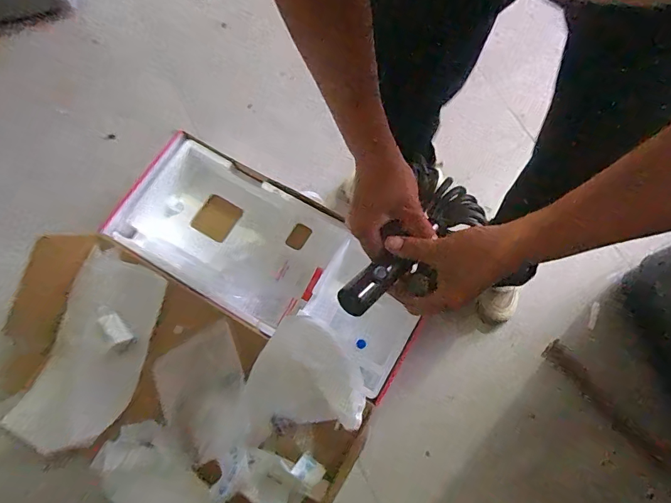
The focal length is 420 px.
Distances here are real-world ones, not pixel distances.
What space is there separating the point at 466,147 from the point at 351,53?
0.754 meters

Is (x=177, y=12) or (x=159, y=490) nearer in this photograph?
(x=159, y=490)

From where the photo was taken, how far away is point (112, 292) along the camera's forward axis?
2.852 feet

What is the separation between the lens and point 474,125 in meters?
1.043

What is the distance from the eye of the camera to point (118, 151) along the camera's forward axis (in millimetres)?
1160

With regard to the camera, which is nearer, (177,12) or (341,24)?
(341,24)

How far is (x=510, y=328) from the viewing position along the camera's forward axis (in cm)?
92.7

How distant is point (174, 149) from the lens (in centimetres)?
99.2

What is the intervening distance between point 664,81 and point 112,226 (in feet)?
3.278

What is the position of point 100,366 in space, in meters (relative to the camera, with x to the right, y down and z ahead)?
(-0.466, 0.230, 0.856)

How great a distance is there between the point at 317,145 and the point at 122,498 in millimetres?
1042

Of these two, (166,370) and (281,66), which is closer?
(166,370)

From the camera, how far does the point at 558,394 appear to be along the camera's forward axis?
859mm

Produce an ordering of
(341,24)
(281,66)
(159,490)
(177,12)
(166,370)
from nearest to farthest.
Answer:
(341,24), (159,490), (166,370), (177,12), (281,66)

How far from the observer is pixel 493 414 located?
877mm

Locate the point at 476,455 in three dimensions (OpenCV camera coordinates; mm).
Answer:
(296, 428, 851)

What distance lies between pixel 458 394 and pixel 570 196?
2.215 feet

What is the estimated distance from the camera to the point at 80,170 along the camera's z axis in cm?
112.0

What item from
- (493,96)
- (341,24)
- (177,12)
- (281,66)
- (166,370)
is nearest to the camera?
(341,24)

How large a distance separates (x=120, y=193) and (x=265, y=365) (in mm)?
687

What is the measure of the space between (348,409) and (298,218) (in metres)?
0.466

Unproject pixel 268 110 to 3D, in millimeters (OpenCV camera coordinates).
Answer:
(-217, -462, 1390)

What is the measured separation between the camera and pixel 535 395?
87.2 cm
